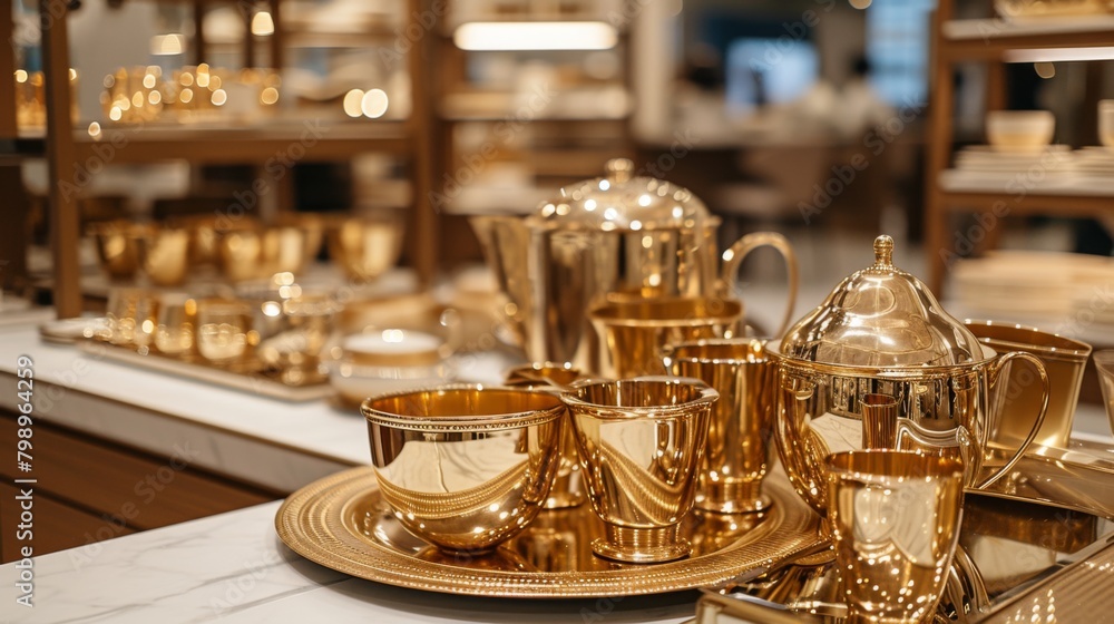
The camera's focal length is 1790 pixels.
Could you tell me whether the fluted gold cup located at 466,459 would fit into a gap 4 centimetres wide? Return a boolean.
False
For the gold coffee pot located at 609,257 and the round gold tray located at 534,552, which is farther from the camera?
The gold coffee pot
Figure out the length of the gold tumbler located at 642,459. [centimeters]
10.5 centimetres
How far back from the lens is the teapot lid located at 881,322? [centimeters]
101.2 centimetres
